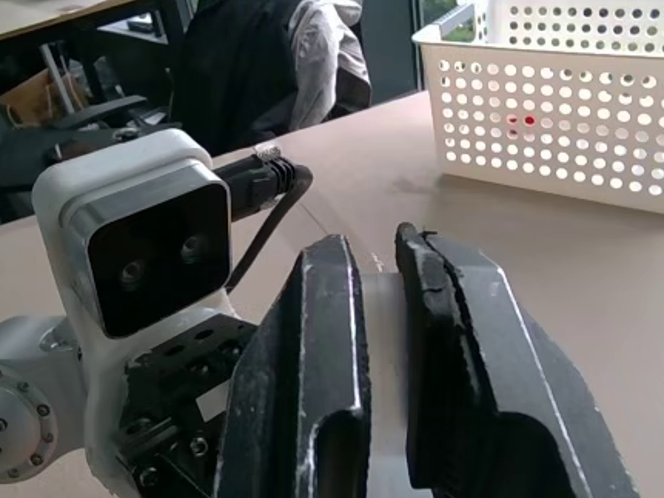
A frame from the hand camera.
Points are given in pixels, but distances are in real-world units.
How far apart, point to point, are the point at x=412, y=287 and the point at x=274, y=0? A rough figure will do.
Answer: Roughly 100 cm in a straight line.
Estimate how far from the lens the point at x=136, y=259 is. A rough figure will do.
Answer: The depth is 16 cm.
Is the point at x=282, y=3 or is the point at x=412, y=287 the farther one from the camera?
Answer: That's the point at x=282, y=3.
